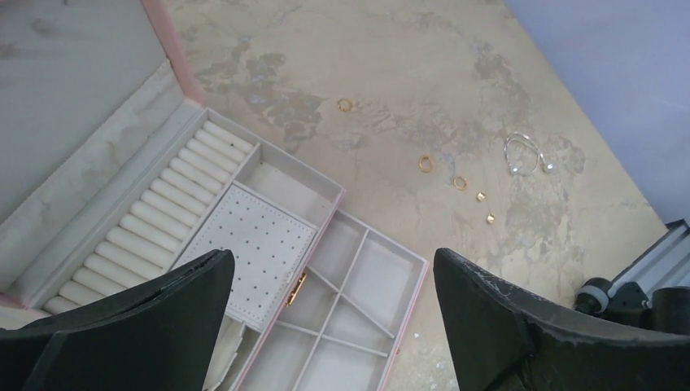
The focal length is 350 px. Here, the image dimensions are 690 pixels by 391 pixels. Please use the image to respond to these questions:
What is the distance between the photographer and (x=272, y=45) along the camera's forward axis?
1.665 feet

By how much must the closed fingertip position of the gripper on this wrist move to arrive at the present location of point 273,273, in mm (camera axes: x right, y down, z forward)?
(-64, 44, 177)

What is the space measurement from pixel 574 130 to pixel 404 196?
38.7 centimetres

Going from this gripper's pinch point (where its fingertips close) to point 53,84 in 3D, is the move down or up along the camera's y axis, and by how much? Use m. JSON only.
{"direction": "up", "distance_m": 0.100}

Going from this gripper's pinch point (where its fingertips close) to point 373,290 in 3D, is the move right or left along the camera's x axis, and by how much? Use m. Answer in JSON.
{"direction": "right", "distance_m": 0.036}

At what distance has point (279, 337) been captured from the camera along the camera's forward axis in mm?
367

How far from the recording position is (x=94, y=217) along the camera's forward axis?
11.59 inches

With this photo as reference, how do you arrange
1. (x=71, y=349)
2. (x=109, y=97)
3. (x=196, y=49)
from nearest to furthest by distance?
(x=71, y=349), (x=109, y=97), (x=196, y=49)

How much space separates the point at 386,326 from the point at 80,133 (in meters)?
0.348

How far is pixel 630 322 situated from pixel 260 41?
63.1 centimetres

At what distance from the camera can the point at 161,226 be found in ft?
1.045

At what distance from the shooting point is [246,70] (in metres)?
0.481

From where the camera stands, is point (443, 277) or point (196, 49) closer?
point (443, 277)

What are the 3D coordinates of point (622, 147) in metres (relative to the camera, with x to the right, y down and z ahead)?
(0.511, -0.095, 0.648)

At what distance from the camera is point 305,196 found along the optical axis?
39.4cm

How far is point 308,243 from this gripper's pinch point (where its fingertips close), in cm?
19.9

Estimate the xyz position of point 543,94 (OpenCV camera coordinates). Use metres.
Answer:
(0.359, -0.192, 0.643)

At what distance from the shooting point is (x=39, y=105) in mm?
224

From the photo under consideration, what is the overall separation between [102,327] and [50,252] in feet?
0.918

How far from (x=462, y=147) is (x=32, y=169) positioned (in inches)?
19.76

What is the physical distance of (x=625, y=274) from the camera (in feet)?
1.782

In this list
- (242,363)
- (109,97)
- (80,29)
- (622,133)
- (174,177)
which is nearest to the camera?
(80,29)

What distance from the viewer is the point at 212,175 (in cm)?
34.8

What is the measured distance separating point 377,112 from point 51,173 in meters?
0.388

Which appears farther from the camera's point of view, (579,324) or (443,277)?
(443,277)

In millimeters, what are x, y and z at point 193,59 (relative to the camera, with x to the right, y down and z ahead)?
(-210, -186, 463)

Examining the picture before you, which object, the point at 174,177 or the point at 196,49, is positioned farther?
the point at 196,49
